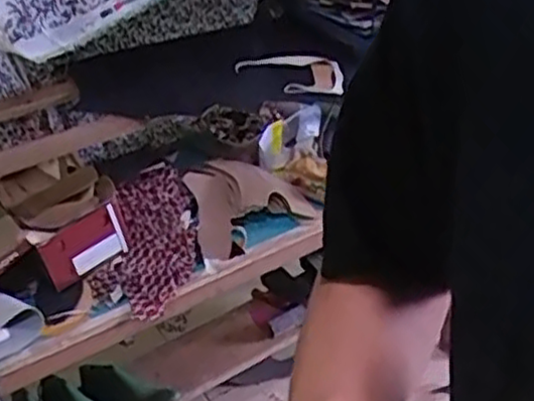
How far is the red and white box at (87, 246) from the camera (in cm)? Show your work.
Endpoints: (45, 267), (122, 220)
Real size ≈ 14.1 cm
Size in pixels = √((122 - 45)² + (267 - 220)²) = 90 px
Focal length ≈ 740 px
Depth = focal length · real size / size in pixels = 740 · 14.1 / 90 = 115.9 cm
